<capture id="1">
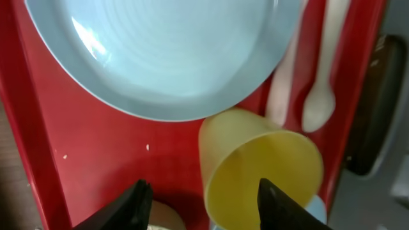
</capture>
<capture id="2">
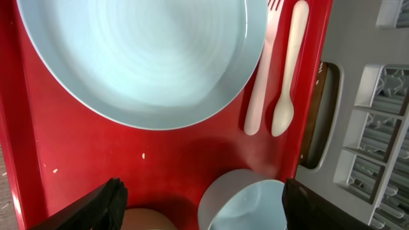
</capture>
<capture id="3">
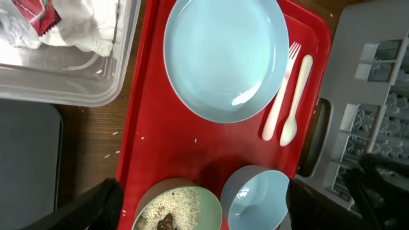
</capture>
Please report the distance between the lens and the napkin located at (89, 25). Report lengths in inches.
7.4
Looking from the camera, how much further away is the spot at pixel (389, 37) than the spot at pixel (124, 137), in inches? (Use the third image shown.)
2.0
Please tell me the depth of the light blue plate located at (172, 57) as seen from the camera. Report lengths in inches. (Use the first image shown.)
6.6
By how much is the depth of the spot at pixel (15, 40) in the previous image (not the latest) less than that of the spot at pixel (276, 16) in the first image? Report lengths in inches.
1.3
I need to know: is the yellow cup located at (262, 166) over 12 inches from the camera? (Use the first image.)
no
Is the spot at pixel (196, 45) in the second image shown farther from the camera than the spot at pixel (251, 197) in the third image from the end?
yes
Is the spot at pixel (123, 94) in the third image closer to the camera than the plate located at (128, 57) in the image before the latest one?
no
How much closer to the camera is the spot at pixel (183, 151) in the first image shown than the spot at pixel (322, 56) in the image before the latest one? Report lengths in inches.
2.6
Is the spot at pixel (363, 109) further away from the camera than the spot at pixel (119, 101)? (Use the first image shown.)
yes
